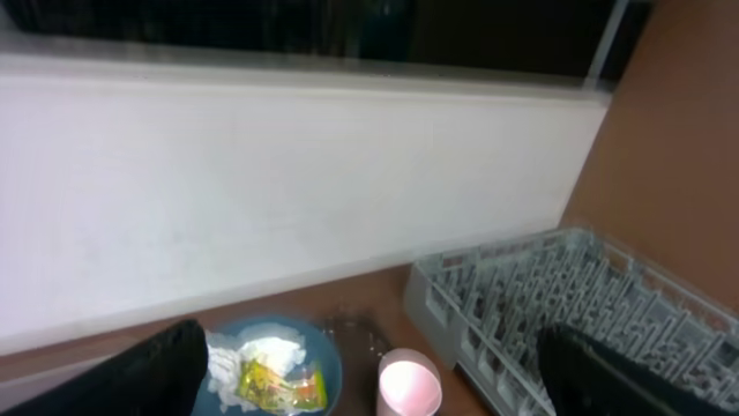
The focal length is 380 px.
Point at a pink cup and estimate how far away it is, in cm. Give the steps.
Location: (409, 394)
Edge pixels: (379, 382), (439, 382)
Size in pixels = 439 - 379 = 60 px
True size ≈ 7.4 cm
Depth = focal length * true size / size in pixels = 380 * 7.4 / 60 = 46.9 cm
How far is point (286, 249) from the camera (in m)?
0.649
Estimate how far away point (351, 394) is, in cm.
51.5
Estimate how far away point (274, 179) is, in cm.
57.1
